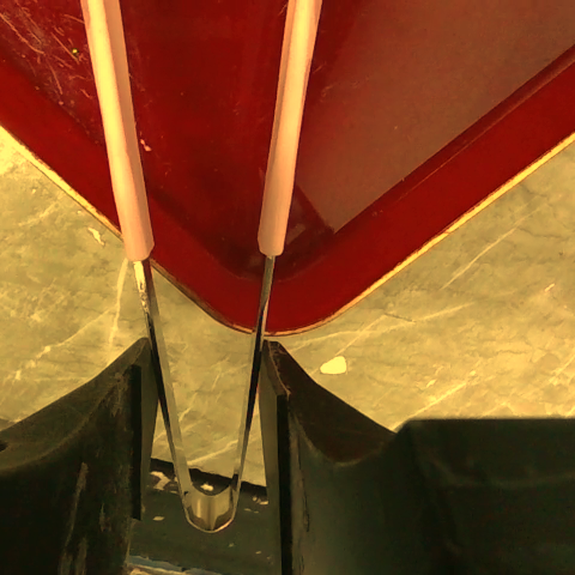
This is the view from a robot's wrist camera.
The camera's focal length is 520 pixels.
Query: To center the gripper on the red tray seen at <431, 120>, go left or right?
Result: Right.
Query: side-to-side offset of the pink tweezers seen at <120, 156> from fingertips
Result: 1.9 cm to the left.
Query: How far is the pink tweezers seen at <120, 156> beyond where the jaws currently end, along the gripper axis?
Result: 1.4 cm.
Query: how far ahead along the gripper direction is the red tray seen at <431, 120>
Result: 5.6 cm.
